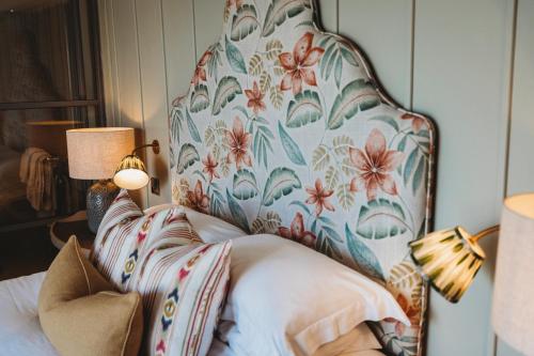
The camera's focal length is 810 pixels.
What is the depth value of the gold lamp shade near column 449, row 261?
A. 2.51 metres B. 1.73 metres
B
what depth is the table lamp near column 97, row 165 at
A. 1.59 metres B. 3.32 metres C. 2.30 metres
B
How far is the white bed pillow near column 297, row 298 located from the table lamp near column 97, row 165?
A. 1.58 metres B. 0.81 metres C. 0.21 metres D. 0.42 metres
A
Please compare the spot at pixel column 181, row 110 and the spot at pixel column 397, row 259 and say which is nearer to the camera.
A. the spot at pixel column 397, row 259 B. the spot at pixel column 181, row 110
A
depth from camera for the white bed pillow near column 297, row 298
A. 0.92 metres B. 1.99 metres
B
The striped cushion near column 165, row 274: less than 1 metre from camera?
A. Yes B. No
B
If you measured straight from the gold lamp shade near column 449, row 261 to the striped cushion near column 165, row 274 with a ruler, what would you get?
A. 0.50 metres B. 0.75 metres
B
